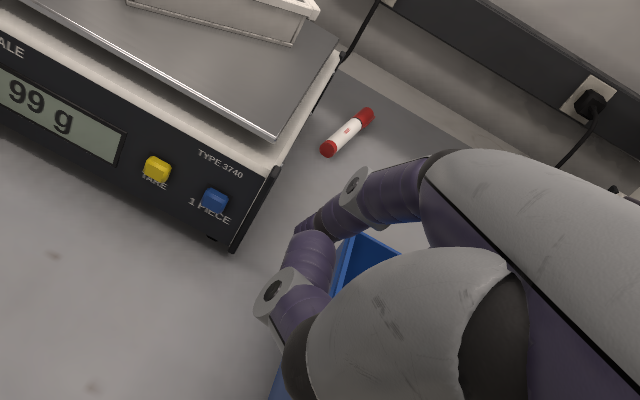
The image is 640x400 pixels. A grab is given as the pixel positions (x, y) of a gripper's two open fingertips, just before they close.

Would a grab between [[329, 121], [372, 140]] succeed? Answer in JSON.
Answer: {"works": true}

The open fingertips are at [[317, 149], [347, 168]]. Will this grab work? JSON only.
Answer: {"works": false, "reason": "off_balance"}

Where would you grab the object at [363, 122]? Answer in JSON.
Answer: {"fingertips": [[335, 124], [360, 143]]}

